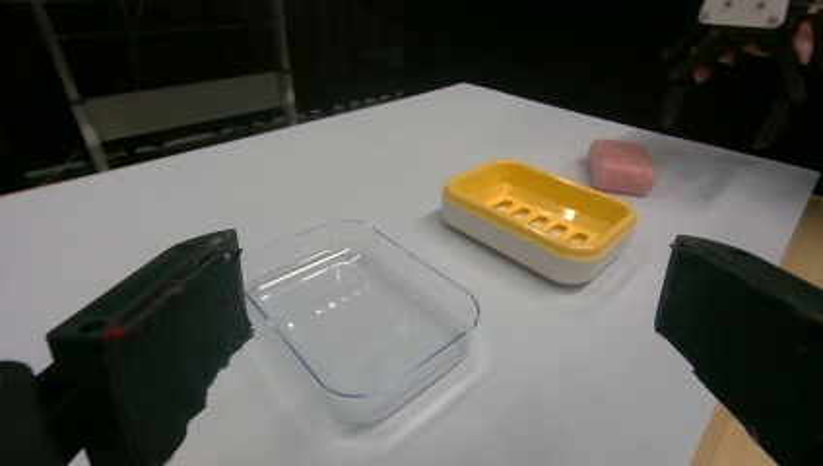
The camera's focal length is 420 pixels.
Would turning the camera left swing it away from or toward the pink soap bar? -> Away from.
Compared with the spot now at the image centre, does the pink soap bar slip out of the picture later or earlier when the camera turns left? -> Earlier.
